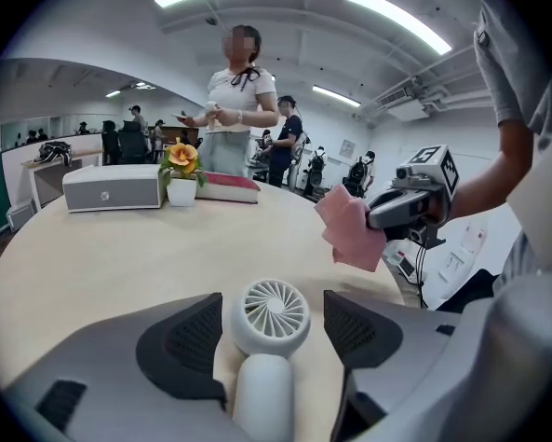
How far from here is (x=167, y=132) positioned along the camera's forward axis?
11.352 ft

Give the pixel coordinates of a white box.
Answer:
[113, 186]

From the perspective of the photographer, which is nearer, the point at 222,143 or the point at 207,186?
the point at 207,186

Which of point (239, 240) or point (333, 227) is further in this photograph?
point (239, 240)

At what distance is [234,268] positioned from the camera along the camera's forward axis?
18.5 centimetres

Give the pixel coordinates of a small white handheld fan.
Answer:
(271,316)

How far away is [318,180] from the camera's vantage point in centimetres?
378.8

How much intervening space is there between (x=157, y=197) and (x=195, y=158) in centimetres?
11.7

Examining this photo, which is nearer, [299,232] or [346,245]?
[346,245]

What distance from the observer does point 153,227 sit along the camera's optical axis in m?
0.205

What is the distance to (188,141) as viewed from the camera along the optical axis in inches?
154.35

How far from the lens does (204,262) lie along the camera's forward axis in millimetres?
177

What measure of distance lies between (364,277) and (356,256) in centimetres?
10.6

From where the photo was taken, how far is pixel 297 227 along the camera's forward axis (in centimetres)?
36.9

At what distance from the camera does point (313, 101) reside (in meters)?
3.551

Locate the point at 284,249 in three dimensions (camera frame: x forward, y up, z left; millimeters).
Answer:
(259, -53, -16)

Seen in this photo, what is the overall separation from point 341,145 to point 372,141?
106.7 cm

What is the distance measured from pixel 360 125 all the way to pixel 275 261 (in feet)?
18.024

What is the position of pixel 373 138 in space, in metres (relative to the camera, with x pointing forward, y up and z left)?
(3.662, 2.675, -3.155)
